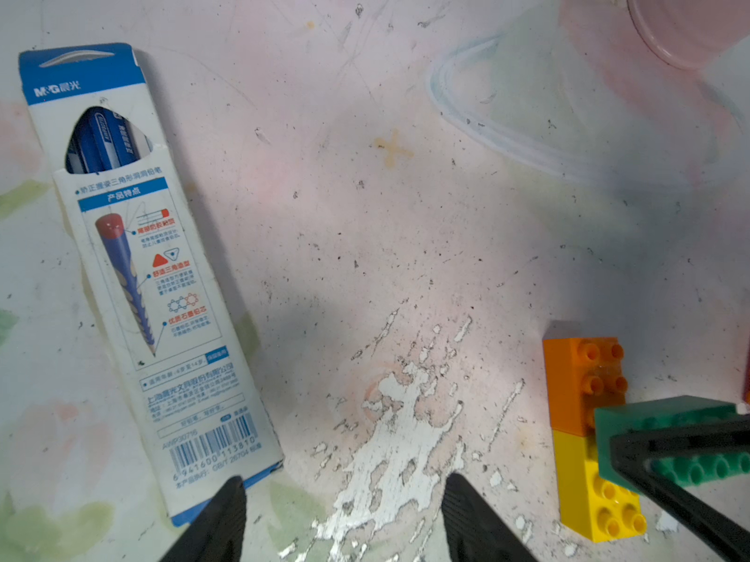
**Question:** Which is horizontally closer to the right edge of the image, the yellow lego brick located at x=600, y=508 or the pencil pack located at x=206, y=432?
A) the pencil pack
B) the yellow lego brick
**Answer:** B

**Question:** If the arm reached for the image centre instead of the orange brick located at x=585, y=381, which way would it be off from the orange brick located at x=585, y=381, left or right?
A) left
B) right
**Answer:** A

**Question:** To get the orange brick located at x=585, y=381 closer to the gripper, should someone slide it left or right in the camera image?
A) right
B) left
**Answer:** B

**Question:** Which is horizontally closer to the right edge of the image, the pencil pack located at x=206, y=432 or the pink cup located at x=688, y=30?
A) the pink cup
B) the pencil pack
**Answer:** A

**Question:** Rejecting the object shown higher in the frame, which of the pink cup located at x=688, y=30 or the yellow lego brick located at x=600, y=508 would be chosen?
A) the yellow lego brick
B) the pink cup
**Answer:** A

